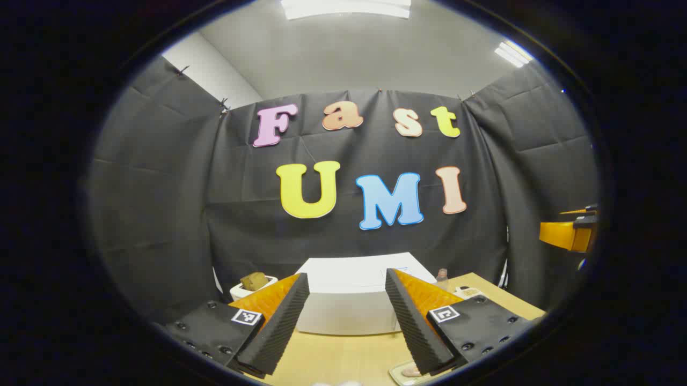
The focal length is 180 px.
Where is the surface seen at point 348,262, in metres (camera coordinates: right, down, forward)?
(0.023, 0.306, 0.643)

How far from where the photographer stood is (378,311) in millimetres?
382

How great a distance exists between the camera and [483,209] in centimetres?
85.5

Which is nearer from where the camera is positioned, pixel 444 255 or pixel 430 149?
pixel 444 255

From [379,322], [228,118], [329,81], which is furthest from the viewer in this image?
[329,81]

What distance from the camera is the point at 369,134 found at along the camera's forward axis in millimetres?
1003

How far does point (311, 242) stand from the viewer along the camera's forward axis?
2.870 feet

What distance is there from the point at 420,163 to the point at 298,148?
2.483ft

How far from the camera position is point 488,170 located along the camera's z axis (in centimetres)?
88.8

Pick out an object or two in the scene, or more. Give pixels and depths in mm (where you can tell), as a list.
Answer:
- microwave (349, 297): 385 mm
- wooden table (333, 356)

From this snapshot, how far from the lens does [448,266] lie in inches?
32.23

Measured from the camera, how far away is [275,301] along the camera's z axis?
9.0cm

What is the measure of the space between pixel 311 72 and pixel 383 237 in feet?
8.43

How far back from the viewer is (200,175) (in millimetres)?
770

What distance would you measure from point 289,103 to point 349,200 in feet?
3.01

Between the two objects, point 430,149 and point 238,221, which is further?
point 430,149

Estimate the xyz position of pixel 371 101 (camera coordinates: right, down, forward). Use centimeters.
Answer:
(20.5, -77.4, 106.1)

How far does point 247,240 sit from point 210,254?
30.3cm
